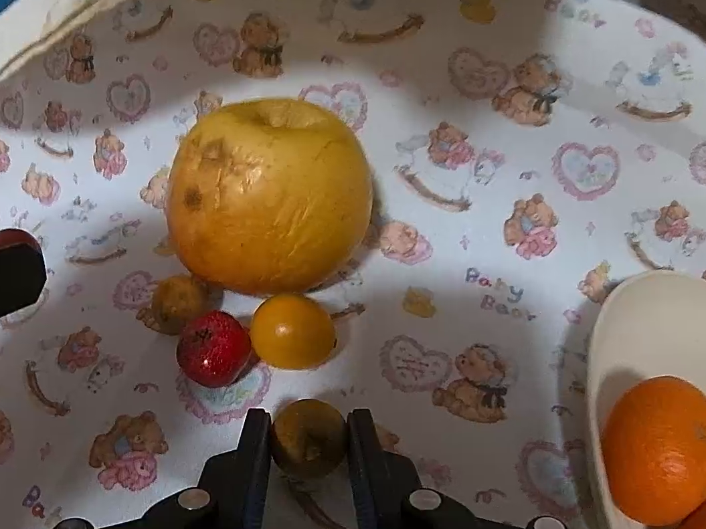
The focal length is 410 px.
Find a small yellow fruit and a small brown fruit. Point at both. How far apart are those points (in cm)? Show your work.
Small yellow fruit: at (292, 330), depth: about 14.1 cm
Small brown fruit: at (178, 302), depth: about 15.7 cm
Offset across the image: about 4.7 cm
Depth offset = 15.7 - 14.1 = 1.6 cm
Distance = sqrt(offset across the image^2 + depth offset^2) = sqrt(4.7^2 + 1.6^2) = 5.0 cm
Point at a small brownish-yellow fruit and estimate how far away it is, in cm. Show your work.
Pixel: (308, 438)
Edges: (309, 398), (309, 479)
Span in pixels = 479 - 398 = 81 px
Real span: about 2.4 cm
Depth = focal length * real span / span in pixels = 410 * 2.4 / 81 = 12.1 cm
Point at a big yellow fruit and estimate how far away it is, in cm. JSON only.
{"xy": [268, 197], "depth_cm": 13.4}
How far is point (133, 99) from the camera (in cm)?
21.4
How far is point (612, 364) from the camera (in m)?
0.132
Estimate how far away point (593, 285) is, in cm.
17.8
